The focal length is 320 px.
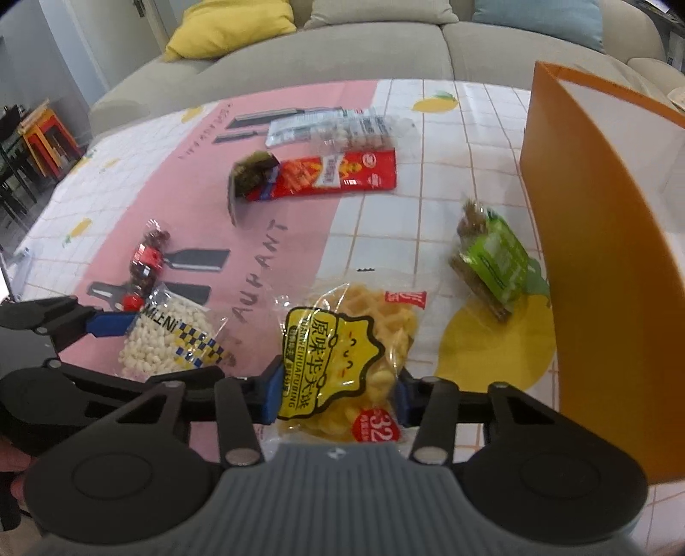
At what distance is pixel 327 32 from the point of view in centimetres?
65.1

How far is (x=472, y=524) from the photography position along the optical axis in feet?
0.118

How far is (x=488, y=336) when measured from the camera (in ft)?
0.616

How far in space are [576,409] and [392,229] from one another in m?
0.186

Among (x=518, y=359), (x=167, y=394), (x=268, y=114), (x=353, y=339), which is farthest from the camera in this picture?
(x=268, y=114)

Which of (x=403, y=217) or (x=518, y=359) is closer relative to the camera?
(x=518, y=359)

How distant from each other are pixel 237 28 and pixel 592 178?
1057 millimetres

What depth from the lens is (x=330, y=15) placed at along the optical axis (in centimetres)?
67.8

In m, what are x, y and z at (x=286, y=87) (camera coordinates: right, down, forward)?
(-0.090, -0.352, 0.481)

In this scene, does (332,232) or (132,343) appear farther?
(332,232)

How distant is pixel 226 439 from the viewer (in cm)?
6.0

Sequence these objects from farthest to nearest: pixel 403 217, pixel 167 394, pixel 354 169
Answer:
pixel 354 169 > pixel 403 217 > pixel 167 394

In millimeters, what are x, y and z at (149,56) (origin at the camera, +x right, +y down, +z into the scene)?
(-1668, -2054, 1913)

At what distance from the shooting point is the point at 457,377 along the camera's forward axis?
178 millimetres

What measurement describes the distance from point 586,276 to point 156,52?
3344mm

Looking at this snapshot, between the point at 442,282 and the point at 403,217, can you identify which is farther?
the point at 403,217

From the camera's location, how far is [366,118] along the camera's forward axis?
0.322 meters

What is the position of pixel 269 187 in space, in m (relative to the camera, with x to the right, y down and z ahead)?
(-0.065, -0.097, 0.297)

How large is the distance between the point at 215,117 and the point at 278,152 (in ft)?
0.743

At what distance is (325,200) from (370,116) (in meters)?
0.163

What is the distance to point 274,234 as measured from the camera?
269 mm

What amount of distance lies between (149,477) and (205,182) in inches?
14.12

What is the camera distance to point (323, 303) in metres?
0.139
